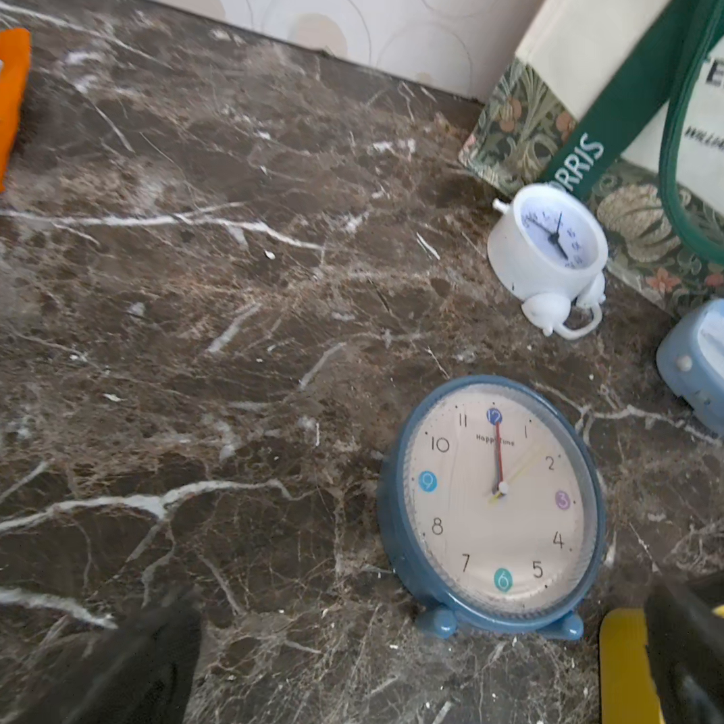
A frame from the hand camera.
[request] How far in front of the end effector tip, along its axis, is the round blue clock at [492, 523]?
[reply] approx. 11.1 centimeters
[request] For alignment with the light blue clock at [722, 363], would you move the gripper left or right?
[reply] right
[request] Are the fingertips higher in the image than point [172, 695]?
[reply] yes
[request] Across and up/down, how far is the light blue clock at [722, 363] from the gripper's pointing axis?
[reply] 23.7 centimeters to the right, 7.9 centimeters down
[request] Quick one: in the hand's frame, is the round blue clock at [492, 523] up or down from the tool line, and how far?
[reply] 9.3 centimeters down
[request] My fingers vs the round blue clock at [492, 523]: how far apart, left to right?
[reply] 3.7 centimeters to the right
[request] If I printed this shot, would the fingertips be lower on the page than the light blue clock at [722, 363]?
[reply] yes
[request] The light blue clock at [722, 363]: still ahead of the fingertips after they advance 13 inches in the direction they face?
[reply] no
